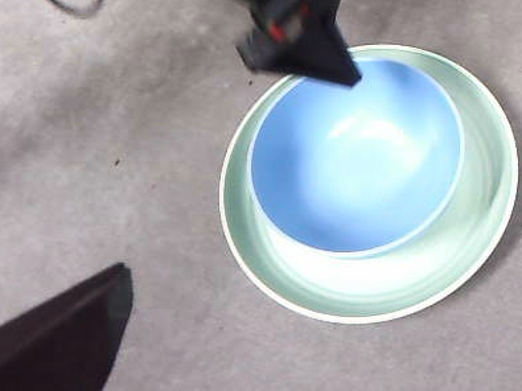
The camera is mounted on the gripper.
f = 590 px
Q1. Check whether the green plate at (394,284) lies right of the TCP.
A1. Yes.

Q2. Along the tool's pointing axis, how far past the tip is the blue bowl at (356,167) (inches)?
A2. 11.1

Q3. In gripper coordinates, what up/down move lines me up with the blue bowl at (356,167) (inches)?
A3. 3.9 down

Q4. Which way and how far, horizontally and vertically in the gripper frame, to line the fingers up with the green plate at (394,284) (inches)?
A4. 1.1 right, then 5.9 down

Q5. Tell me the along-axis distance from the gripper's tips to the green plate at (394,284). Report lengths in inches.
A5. 8.4

